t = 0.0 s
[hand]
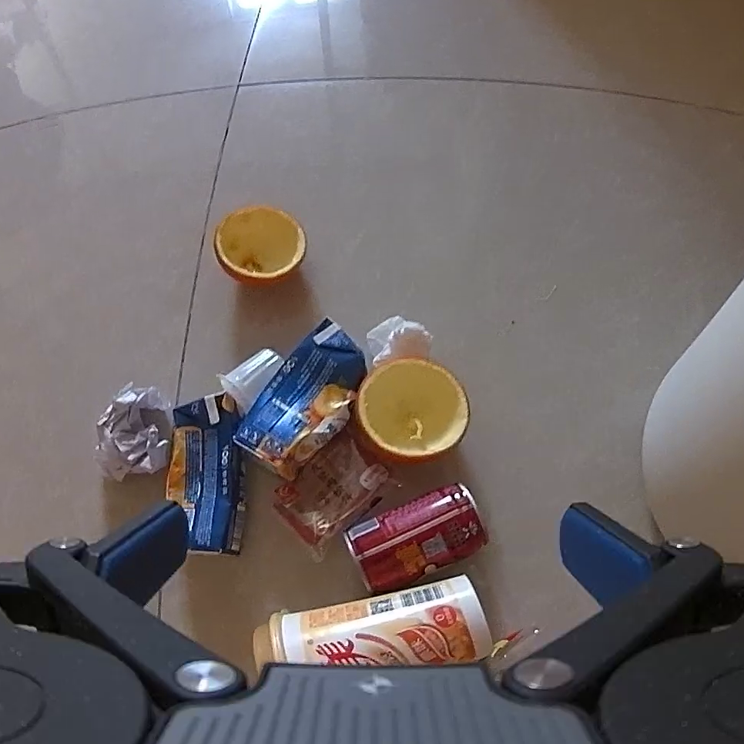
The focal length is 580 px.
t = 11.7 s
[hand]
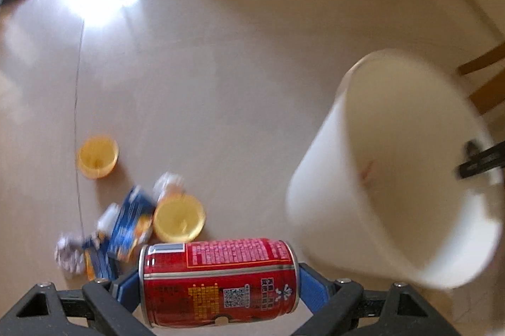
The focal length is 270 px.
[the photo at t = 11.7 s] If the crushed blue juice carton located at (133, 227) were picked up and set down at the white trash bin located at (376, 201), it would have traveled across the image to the right.
